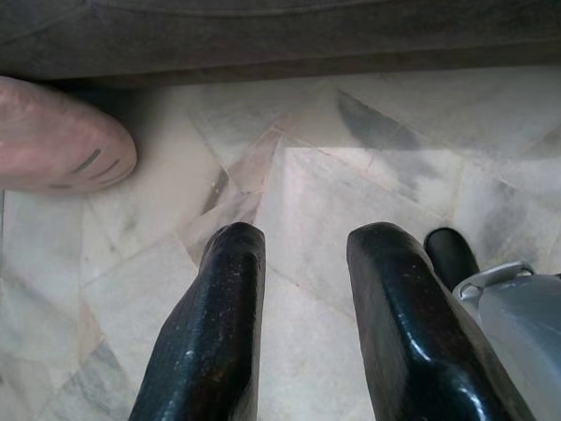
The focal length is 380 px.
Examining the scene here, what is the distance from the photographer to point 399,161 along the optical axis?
25.15 inches

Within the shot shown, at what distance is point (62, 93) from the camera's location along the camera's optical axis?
23.56 inches

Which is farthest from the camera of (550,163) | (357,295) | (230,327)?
(550,163)

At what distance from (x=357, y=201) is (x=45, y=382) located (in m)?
0.85

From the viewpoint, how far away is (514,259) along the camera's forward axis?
1.911 feet

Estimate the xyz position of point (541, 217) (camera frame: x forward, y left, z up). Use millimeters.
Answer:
(572, -401, -12)

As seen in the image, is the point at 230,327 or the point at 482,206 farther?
the point at 482,206

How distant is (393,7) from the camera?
32.1cm

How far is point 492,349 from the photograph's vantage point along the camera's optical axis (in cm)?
6.3

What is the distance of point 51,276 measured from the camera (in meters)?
0.89

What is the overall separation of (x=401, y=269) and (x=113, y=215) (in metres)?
0.86

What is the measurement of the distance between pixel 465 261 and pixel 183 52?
50.1cm

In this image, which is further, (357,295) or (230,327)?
(357,295)

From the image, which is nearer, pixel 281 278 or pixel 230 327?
pixel 230 327

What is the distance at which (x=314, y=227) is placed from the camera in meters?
0.68

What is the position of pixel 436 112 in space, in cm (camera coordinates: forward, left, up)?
(62.2, -25.8, 16.2)

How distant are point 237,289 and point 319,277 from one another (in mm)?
622

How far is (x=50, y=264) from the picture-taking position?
0.89 m

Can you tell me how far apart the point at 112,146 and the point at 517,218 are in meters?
0.70

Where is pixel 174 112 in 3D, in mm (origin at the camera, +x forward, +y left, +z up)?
(799, 226, 208)

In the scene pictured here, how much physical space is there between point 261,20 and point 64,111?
39.5 centimetres

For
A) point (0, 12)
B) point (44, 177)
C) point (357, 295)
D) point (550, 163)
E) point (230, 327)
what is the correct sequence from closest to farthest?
point (230, 327)
point (357, 295)
point (0, 12)
point (550, 163)
point (44, 177)

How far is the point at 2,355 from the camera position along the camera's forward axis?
3.077ft
